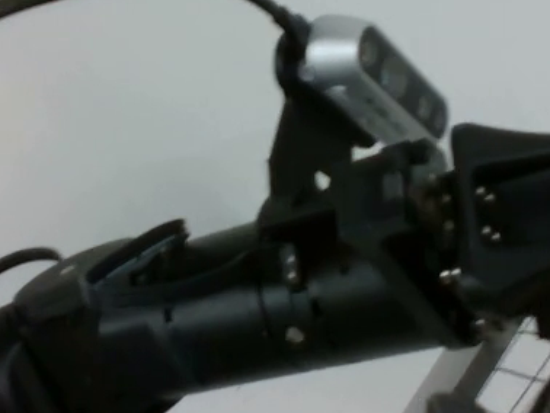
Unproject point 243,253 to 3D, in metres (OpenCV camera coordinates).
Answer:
(-0.010, 0.015, 0.282)

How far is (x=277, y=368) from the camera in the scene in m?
0.28

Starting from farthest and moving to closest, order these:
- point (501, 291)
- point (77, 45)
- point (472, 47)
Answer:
1. point (77, 45)
2. point (472, 47)
3. point (501, 291)

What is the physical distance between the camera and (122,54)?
2.836 feet

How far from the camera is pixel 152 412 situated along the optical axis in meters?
0.31

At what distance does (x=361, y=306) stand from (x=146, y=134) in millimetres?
670

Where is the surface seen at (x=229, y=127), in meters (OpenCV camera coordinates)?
(-0.045, -0.079, 0.873)

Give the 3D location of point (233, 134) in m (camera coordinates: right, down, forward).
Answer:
(-0.041, -0.072, 0.878)

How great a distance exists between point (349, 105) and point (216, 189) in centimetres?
60.9

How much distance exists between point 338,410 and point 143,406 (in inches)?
23.08

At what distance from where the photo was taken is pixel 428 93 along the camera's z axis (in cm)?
32.6

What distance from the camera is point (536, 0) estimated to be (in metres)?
0.58

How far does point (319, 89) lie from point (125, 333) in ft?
0.35

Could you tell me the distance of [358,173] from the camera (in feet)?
0.81

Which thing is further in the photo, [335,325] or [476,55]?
[476,55]

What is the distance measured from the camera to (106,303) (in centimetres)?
30.2

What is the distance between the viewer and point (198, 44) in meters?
0.83

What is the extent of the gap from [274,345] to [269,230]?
37mm

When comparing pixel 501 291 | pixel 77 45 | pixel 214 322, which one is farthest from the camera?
pixel 77 45

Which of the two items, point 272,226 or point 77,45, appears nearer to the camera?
point 272,226

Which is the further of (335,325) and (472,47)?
(472,47)

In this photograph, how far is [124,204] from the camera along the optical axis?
0.92 meters

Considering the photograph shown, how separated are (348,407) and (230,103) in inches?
12.50
